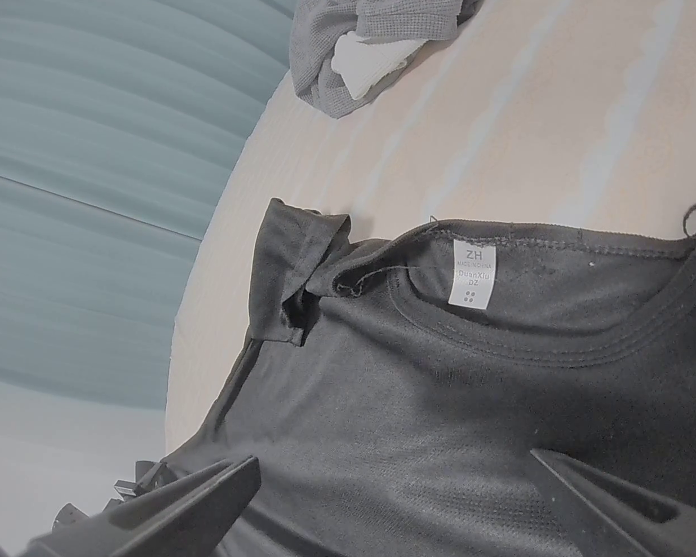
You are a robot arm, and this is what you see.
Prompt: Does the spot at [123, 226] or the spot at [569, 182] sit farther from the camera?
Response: the spot at [123, 226]

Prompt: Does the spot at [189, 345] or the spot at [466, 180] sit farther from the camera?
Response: the spot at [189, 345]

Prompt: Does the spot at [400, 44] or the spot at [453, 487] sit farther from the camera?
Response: the spot at [400, 44]

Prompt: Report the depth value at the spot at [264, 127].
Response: roughly 840 millimetres

